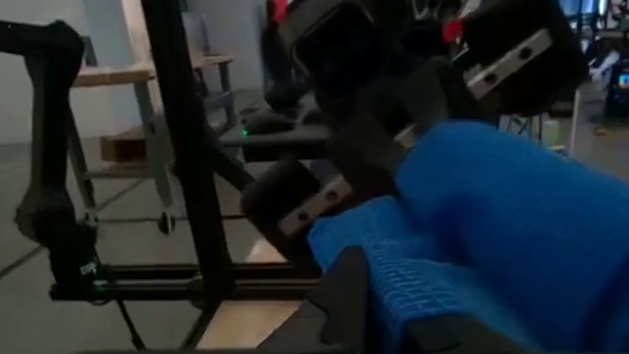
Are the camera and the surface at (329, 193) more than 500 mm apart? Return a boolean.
False
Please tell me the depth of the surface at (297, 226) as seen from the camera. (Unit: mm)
237 mm.
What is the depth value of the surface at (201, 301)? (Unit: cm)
62.5 cm.
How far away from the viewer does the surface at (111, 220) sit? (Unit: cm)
289.1 cm.
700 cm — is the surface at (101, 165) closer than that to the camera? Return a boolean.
True
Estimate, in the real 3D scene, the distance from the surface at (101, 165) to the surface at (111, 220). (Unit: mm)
376 mm.
